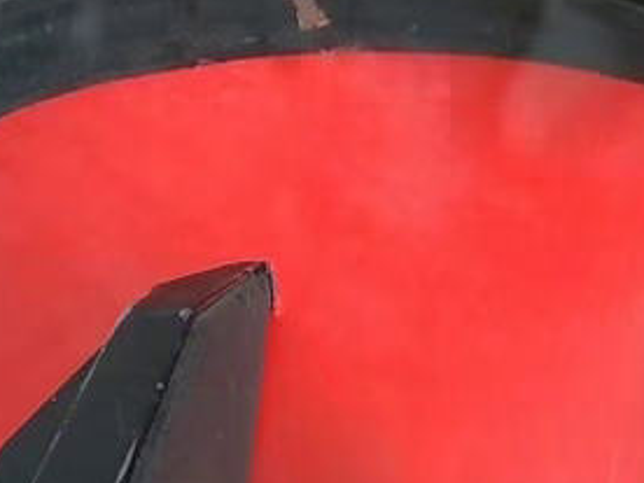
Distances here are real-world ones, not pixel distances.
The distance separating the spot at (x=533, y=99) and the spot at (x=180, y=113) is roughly 1.8 in.
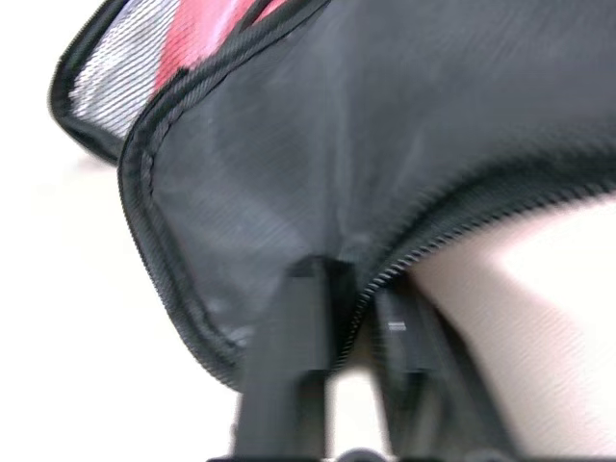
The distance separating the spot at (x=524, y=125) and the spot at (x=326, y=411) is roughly 2.8 in.
